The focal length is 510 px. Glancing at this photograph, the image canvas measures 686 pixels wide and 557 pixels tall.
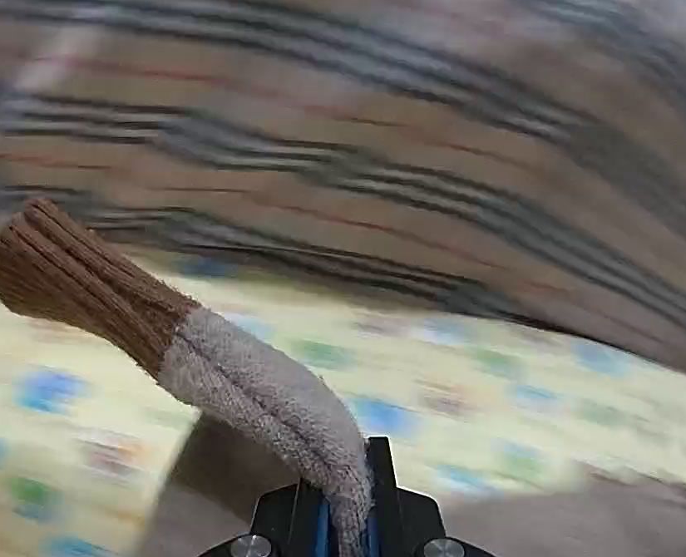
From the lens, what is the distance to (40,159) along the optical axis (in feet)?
0.899

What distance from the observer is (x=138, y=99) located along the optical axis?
0.849 ft

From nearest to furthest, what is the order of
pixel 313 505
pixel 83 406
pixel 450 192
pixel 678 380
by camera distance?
pixel 313 505 < pixel 83 406 < pixel 450 192 < pixel 678 380

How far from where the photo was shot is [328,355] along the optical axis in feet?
1.028

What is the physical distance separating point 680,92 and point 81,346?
40.2cm

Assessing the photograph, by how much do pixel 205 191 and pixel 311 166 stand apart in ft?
0.217

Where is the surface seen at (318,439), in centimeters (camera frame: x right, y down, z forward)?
(-0.5, 3.2, 10.0)

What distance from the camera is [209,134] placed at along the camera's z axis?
0.275 m

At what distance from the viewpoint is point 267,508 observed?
0.091 metres

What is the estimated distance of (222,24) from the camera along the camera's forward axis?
0.240 metres

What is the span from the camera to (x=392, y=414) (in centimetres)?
29.2

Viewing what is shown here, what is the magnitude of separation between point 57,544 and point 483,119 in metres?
0.308

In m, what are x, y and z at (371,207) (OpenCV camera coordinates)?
(0.017, -0.043, 0.307)

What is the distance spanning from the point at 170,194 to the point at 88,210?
5.9 centimetres

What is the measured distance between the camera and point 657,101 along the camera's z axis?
0.265 metres

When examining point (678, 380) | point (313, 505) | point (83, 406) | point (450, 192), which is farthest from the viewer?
point (678, 380)

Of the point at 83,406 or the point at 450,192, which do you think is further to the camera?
the point at 450,192

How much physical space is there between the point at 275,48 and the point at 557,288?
9.84 inches

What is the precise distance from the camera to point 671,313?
365 millimetres

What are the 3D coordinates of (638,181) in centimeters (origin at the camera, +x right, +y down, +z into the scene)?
(19.7, -6.8, 29.9)

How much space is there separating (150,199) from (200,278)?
6.3 centimetres

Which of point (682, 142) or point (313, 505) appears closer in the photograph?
point (313, 505)

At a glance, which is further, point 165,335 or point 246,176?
point 246,176
